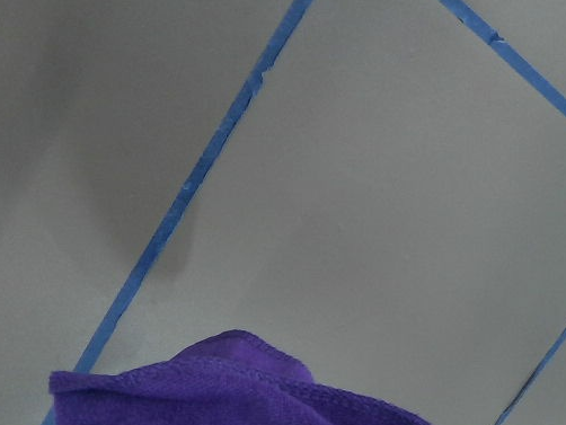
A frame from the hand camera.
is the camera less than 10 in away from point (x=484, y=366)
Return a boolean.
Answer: False
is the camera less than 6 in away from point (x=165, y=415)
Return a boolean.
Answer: False
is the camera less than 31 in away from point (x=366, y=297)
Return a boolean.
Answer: True
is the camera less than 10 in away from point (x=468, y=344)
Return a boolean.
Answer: False
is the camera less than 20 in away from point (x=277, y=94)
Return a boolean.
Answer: True
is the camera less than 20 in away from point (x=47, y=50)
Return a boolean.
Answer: True
